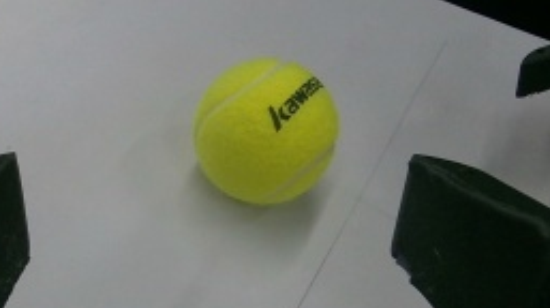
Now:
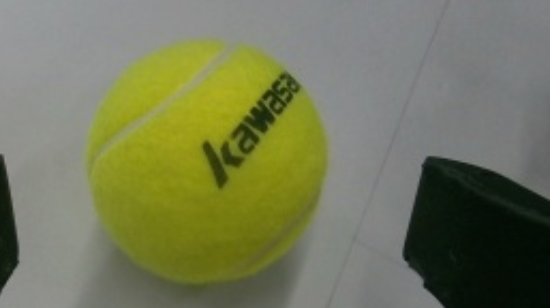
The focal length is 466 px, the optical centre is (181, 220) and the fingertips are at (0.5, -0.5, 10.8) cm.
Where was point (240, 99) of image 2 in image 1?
[290, 86]
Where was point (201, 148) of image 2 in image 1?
[267, 109]
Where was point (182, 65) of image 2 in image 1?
[257, 68]
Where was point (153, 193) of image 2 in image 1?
[239, 134]
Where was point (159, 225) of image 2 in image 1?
[240, 153]
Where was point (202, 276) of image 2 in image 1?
[261, 191]
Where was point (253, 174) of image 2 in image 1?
[295, 125]
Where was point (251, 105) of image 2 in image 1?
[295, 89]
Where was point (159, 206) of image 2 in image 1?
[242, 141]
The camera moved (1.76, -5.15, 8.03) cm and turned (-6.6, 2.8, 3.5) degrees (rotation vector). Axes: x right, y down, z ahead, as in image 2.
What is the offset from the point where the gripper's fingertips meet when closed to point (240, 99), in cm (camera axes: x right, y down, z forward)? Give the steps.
Same point in image 1: (290, 86)
Lens distortion: small
Corrected for the turn = (290, 86) rotated by (6.6, -2.8, -3.5) degrees = (260, 21)
Parallax in y = 21 − 99 = -78 px
Pixels from centre = 21 − 220 = -199 px
Depth = (focal length × move down − pixels from centre × move ahead) ÷ parallax = (466 × (-5.15) − (-199) × 8.03) ÷ (-78) = (-2399.9 − (-1597.97)) ÷ (-78) = -801.93 ÷ (-78) = 10.3 cm
Right of the camera = (x − centre x) × depth ÷ focal length = (240 − 181) × 10.3 ÷ 466 = 1.3 cm
Down from the camera = (y − centre y) × depth ÷ focal length = (99 − 220) × 10.3 ÷ 466 = -2.7 cm
Offset = (right, down, depth) − fingertips = (1.3, -2.7, 10.3) − (0.5, -0.5, 10.8) = (0.8, -2.2, -0.5) cm
Is that point where the fingertips would close? no
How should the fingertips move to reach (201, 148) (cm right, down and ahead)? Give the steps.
Same point in image 1: (267, 109)
Lens distortion: small
Corrected for the turn = (267, 109) rotated by (6.6, -2.8, -3.5) degrees = (237, 47)
Parallax in y = 47 − 148 = -101 px
Pixels from centre = 47 − 220 = -173 px
Depth = (focal length × move down − pixels from centre × move ahead) ÷ parallax = (466 × (-5.15) − (-173) × 8.03) ÷ (-101) = (-2399.9 − (-1389.19)) ÷ (-101) = -1010.71 ÷ (-101) = 10.0 cm
Right of the camera = (x − centre x) × depth ÷ focal length = (201 − 181) × 10.0 ÷ 466 = 0.4 cm
Down from the camera = (y − centre y) × depth ÷ focal length = (148 − 220) × 10.0 ÷ 466 = -1.5 cm
Offset = (right, down, depth) − fingertips = (0.4, -1.5, 10.0) − (0.5, -0.5, 10.8) = (-0.1, -1.0, -0.8) cm
Is that point where the fingertips would close? maybe
